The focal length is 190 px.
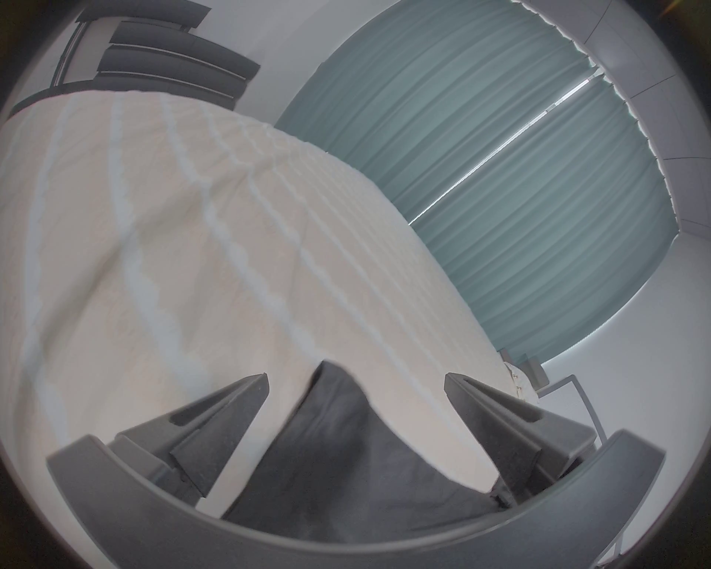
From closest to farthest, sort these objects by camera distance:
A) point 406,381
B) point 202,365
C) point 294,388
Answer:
point 202,365 → point 294,388 → point 406,381

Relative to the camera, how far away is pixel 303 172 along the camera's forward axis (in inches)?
13.49

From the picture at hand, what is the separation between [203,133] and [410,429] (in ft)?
1.456

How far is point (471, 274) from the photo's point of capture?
50.59 inches

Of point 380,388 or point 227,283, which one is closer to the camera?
point 227,283

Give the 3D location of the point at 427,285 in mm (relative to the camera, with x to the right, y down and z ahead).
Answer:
(208, 3, 529)

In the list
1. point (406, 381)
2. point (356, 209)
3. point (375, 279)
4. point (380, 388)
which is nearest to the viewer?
point (380, 388)

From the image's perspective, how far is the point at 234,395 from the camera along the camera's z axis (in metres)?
0.063

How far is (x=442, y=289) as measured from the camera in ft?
2.203

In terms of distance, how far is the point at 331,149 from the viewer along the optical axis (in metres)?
1.410

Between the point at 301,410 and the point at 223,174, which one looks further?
the point at 223,174

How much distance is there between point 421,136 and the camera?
111.8cm

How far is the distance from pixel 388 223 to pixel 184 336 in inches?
24.94

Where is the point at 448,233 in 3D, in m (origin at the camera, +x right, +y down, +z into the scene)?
(0.670, -0.364, 1.268)

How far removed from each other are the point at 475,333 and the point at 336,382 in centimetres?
82.6

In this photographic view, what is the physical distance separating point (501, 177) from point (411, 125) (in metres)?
0.736

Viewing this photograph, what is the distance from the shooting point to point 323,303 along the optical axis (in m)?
0.183

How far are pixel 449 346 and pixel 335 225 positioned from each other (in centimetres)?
33.7

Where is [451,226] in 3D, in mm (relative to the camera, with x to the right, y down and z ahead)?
(684, -411, 1247)

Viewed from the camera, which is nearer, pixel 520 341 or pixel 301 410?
pixel 301 410

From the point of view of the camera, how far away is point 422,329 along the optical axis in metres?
0.321

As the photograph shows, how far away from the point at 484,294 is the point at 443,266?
392 millimetres

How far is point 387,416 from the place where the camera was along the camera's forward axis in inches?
6.08
